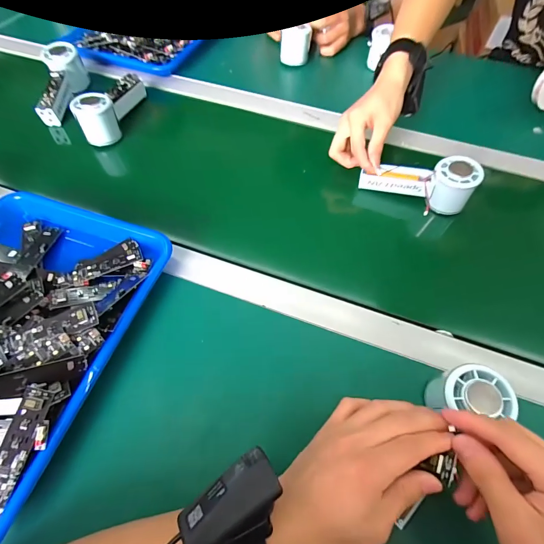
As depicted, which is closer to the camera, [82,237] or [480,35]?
[82,237]

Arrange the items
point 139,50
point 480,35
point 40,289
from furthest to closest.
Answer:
point 480,35, point 139,50, point 40,289

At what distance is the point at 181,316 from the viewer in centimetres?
36.4

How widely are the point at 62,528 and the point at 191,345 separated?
0.180 metres

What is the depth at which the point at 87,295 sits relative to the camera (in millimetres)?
367

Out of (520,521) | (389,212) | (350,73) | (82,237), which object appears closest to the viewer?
(520,521)

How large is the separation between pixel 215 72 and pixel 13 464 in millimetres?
676

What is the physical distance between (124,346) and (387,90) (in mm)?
444

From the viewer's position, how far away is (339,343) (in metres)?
0.346

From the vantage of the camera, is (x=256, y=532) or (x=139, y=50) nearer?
(x=256, y=532)

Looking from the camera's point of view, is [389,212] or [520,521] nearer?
[520,521]

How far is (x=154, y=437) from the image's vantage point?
316 mm

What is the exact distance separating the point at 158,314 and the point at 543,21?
811 millimetres

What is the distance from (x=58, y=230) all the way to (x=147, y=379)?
0.788 feet

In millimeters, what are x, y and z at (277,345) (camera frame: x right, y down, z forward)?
(6, 81, 358)

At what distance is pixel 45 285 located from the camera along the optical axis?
1.219 ft

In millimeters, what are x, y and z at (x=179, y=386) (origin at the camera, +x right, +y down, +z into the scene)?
(-96, 119, 338)

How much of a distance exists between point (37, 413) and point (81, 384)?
3.8 centimetres

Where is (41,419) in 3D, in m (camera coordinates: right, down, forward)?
(-0.197, 0.126, 0.278)

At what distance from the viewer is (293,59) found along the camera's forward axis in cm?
63.4

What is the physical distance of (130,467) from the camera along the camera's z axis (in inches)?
11.87

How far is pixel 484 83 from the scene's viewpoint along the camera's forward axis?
23.91 inches

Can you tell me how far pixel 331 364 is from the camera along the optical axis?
0.335 m
